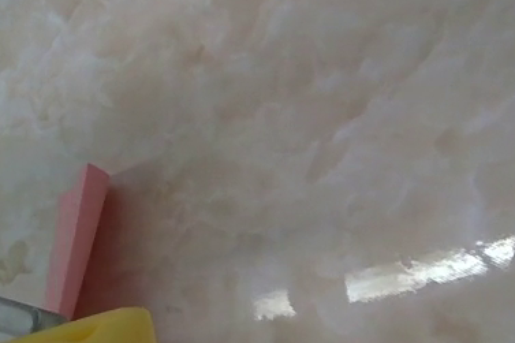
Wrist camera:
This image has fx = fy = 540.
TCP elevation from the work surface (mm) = 153
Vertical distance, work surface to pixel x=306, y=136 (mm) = 0
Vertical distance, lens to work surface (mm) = 241
